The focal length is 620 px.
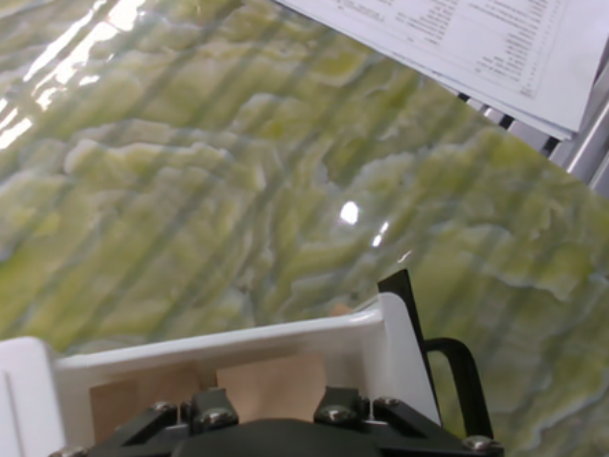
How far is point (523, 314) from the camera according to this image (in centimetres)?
46.8

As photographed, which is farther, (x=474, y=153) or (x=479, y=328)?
(x=474, y=153)

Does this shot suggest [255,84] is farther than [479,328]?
Yes

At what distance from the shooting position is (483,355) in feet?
1.494

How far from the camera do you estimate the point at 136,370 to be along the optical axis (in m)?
0.258

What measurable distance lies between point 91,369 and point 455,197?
0.325 meters

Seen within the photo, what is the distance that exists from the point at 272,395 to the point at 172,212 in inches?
8.32

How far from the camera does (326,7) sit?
1.704ft

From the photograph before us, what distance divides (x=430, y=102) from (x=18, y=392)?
387 mm

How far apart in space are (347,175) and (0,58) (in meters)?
0.279

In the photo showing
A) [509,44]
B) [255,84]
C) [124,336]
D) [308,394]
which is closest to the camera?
[308,394]

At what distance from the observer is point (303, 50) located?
0.506 m

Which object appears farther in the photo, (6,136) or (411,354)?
(6,136)

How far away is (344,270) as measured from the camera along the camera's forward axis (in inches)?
18.09

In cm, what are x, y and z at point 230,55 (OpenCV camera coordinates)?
(-5.9, -13.8, 49.6)

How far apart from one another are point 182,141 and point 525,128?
277 mm

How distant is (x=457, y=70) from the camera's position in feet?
1.704

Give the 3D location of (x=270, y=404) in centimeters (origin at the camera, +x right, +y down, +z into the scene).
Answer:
(-1.5, 7.9, 28.0)

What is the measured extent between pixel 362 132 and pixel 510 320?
0.181 metres

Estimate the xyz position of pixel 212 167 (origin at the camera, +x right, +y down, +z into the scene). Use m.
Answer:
(-0.070, -0.046, 0.468)

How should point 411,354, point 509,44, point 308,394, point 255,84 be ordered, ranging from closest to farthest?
point 411,354 < point 308,394 < point 255,84 < point 509,44

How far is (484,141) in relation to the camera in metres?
0.504

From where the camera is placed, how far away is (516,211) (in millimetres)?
490
